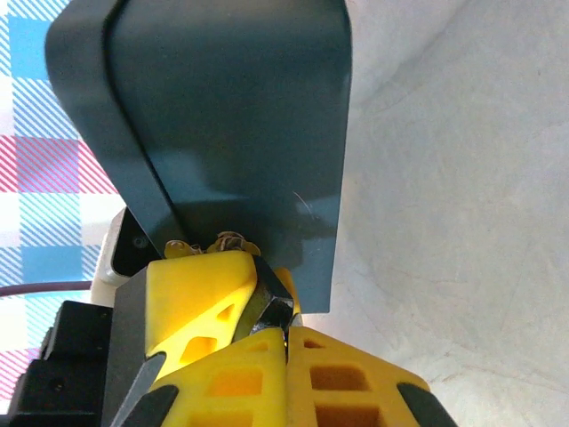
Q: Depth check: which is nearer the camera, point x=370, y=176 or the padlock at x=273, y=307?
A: padlock at x=273, y=307
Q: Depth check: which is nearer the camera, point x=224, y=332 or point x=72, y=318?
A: point x=224, y=332
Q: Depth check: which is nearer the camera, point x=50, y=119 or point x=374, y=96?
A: point x=374, y=96
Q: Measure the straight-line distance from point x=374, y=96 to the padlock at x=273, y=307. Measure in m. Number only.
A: 0.150
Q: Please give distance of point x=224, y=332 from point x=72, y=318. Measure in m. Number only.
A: 0.079
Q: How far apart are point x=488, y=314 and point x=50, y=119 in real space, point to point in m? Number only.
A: 0.637
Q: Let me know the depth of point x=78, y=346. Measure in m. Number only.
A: 0.140
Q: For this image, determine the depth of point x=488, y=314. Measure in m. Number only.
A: 0.132
